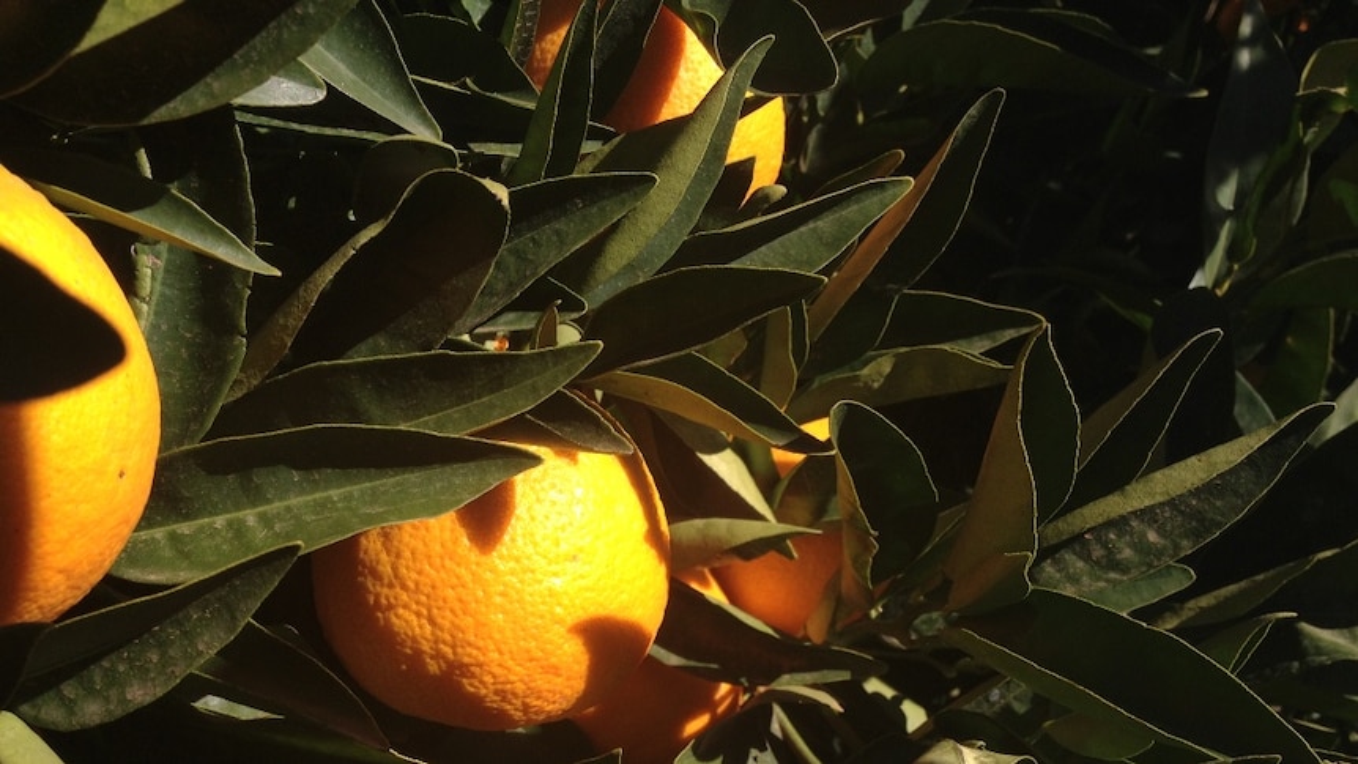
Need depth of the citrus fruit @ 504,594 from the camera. Its depth is about 446 mm.
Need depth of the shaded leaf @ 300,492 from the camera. Its depth is about 413 mm.
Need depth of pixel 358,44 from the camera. Its depth is about 440 mm.
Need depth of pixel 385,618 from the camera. Its depth is about 440 mm.
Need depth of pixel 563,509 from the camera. Its depth is about 453 mm.
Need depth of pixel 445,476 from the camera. Its depth is about 411 mm.
